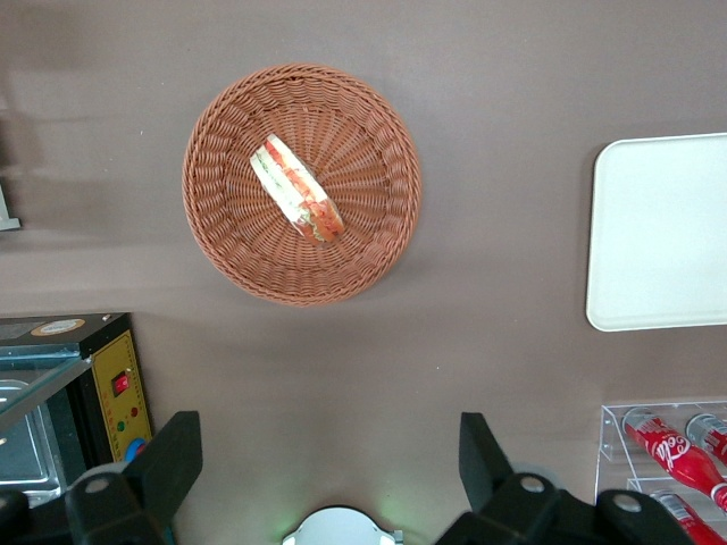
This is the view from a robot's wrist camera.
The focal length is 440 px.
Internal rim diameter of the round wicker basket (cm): 27.3
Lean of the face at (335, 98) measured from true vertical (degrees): 31
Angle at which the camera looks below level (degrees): 76
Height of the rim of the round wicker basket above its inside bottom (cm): 4.7
